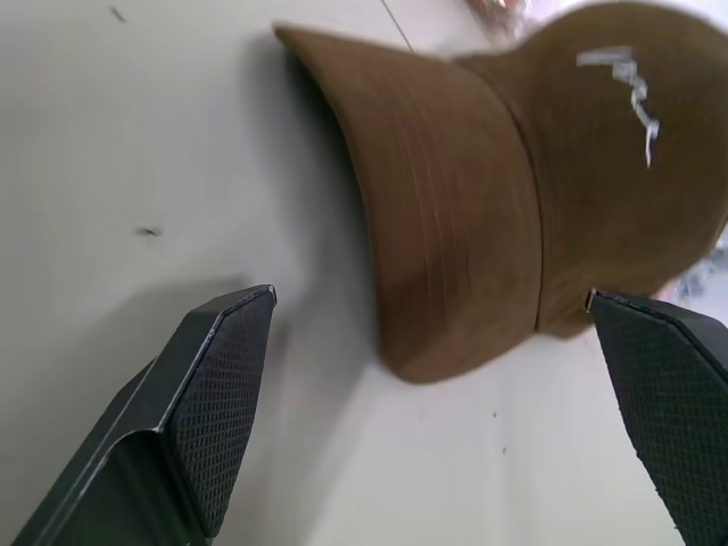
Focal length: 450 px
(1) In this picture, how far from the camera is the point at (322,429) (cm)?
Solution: Roughly 12.3 centimeters
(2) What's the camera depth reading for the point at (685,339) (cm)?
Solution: Roughly 7.0 centimeters
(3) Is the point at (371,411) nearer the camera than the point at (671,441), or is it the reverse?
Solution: The point at (671,441)
